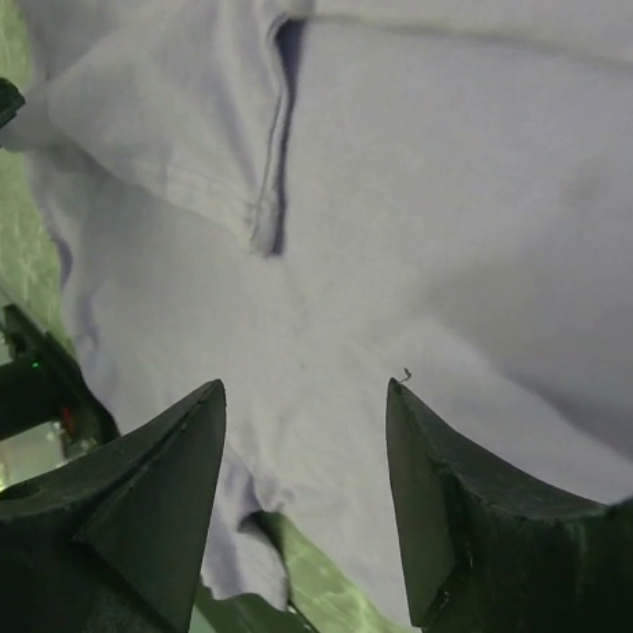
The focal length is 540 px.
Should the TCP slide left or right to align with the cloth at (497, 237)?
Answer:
It's right for the cloth at (497, 237).
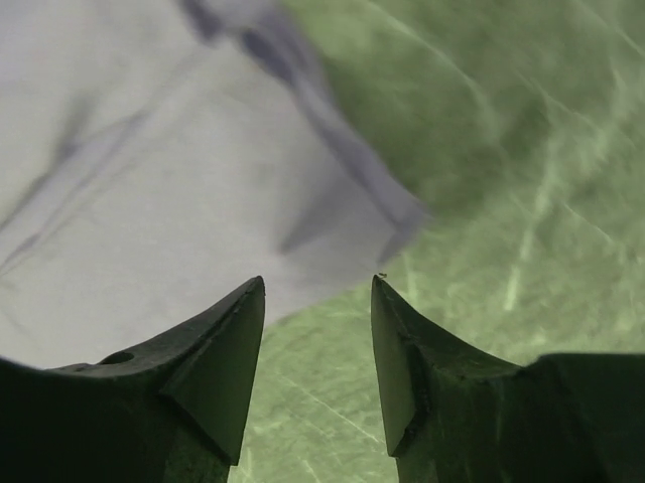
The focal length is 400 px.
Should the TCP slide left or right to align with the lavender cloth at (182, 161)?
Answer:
It's left for the lavender cloth at (182, 161).
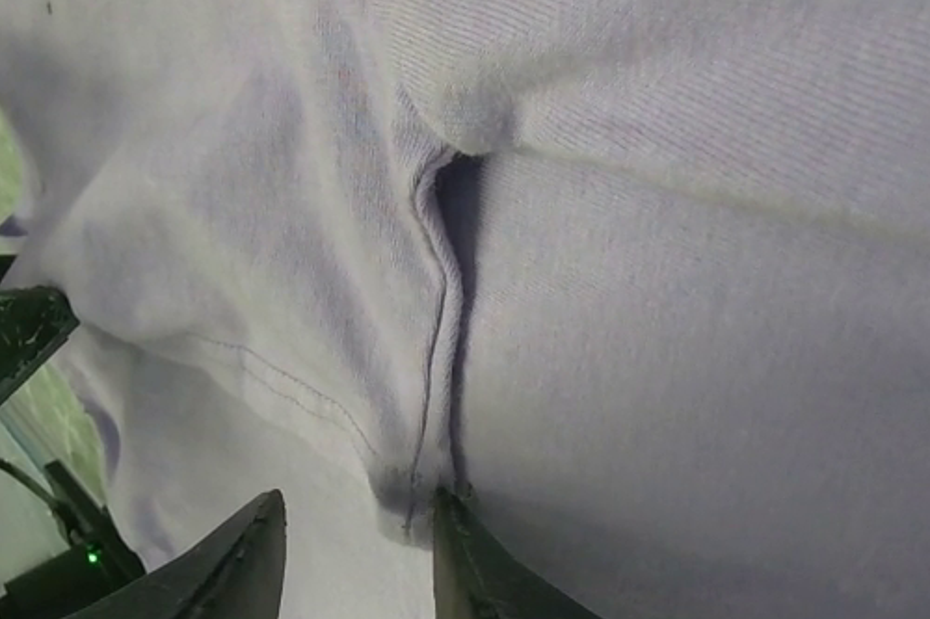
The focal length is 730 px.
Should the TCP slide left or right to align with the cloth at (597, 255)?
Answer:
It's right for the cloth at (597, 255).
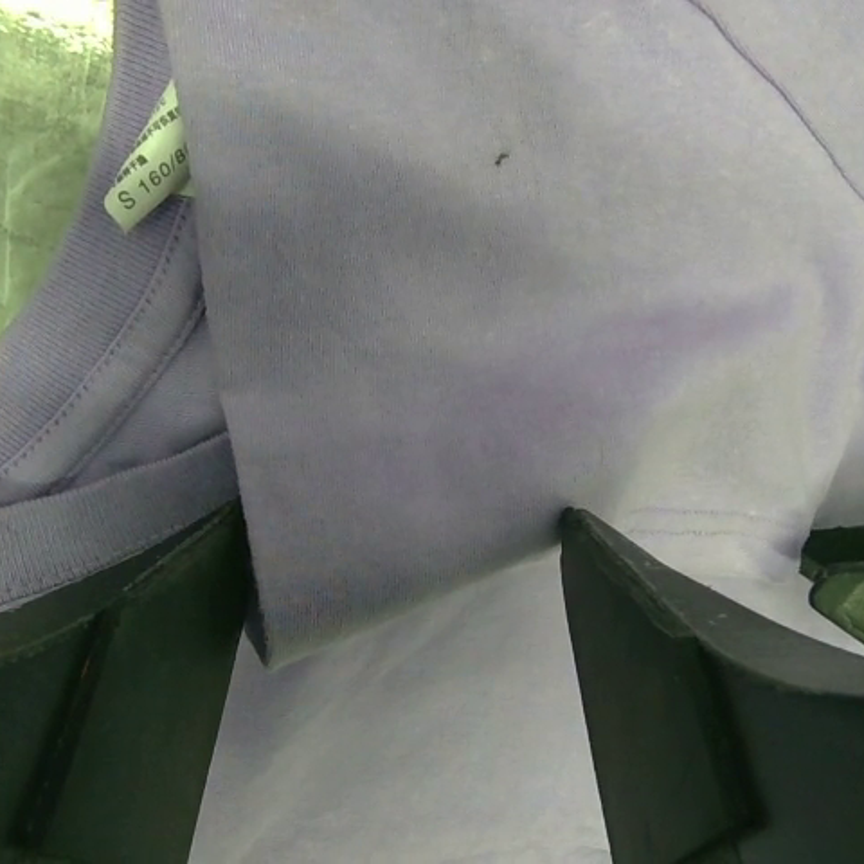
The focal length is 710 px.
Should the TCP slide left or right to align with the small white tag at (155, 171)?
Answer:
It's left for the small white tag at (155, 171).
